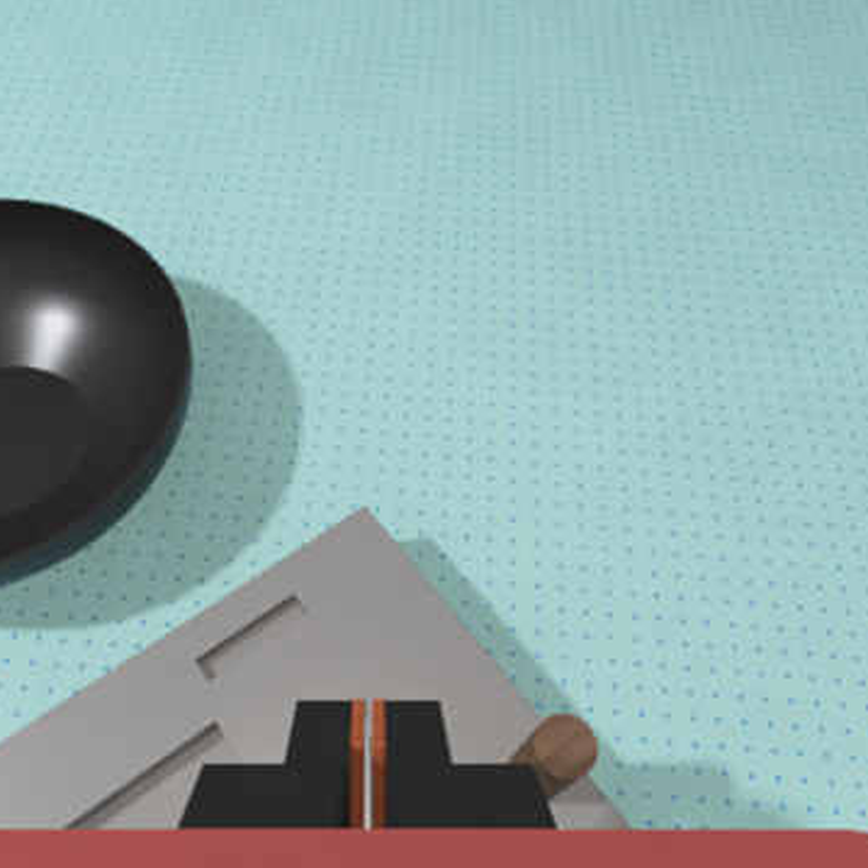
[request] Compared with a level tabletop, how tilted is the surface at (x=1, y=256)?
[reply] 53°
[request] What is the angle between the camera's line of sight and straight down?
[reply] 33°
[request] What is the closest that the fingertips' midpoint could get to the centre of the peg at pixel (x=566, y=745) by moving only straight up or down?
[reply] 5 centimetres
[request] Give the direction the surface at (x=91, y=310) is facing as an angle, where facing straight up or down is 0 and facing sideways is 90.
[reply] 33°
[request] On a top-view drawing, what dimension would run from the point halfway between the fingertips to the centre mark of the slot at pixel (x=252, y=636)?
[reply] 6 centimetres
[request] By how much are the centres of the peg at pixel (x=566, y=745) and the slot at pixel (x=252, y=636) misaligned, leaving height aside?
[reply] 9 centimetres
